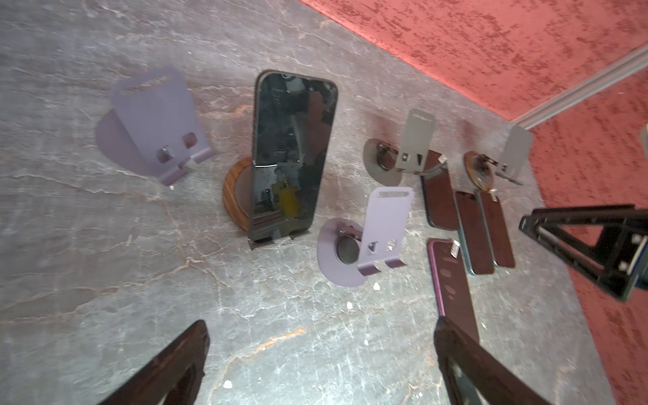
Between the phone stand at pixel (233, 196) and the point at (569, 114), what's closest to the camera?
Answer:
the phone stand at pixel (233, 196)
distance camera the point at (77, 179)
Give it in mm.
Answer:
202 mm
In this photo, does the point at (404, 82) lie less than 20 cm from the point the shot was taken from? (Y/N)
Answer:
N
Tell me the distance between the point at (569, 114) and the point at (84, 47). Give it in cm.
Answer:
105.5 cm
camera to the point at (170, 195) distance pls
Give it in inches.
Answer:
9.1 in
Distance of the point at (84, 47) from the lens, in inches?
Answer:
9.4 in
